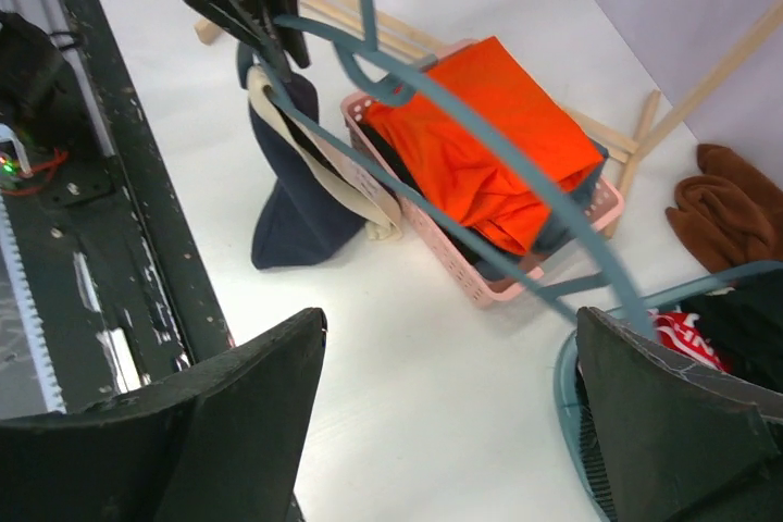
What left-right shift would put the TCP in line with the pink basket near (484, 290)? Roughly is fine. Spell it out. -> Thirty-two millimetres right.
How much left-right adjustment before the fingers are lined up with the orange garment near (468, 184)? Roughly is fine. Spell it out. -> Sixteen millimetres right.
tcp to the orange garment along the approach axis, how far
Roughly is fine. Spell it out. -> Three hundred three millimetres.
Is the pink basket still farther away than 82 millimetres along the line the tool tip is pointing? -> Yes.
